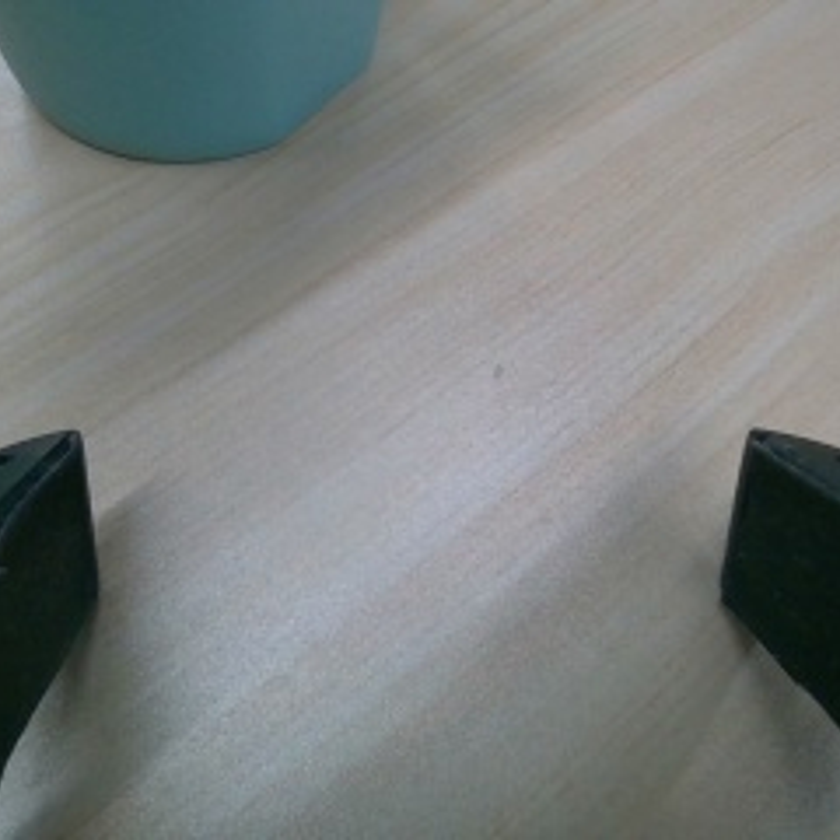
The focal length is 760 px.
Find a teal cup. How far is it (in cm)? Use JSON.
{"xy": [173, 78], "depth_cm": 12.6}
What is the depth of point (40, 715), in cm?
9.7
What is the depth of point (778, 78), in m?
0.153
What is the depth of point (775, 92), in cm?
15.1
